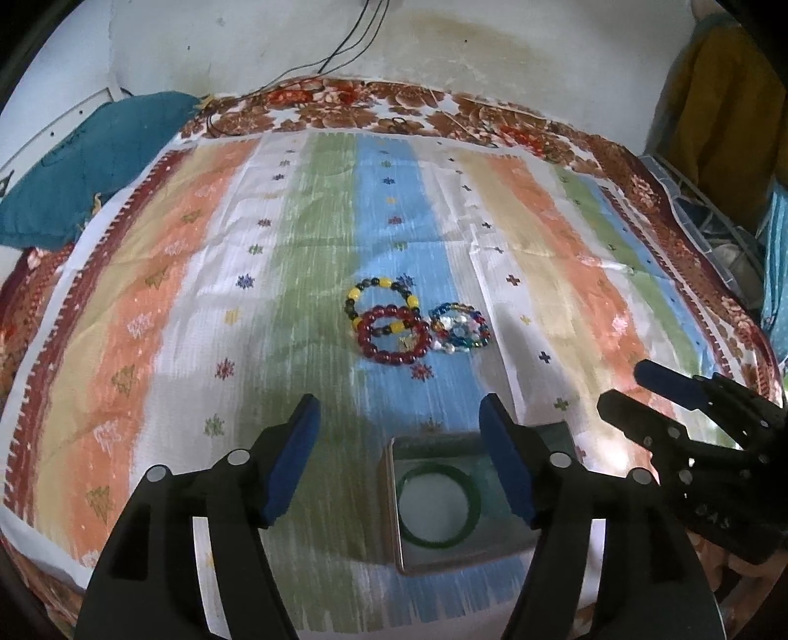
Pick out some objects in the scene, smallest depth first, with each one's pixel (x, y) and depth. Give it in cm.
rectangular metal tray: [499, 534]; 19.8 cm
green bangle: [472, 494]; 21.9 cm
striped cloth: [191, 320]; 26.9 cm
red bead bracelet: [419, 327]; 31.3 cm
colorful bead bracelet: [456, 326]; 32.1 cm
colorful bead bracelet: [412, 302]; 33.1 cm

